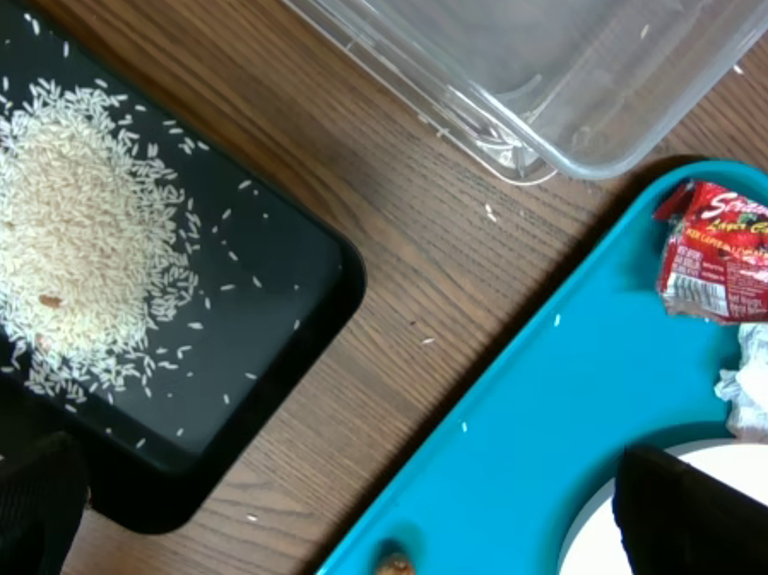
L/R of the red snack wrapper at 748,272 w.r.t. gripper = right
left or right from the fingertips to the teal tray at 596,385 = right
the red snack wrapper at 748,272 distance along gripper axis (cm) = 18
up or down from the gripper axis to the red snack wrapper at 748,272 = down
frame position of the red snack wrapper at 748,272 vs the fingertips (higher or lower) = higher
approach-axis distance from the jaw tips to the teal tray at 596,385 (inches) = 7
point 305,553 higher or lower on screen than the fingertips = lower
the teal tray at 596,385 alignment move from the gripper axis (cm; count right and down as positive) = 14, 12
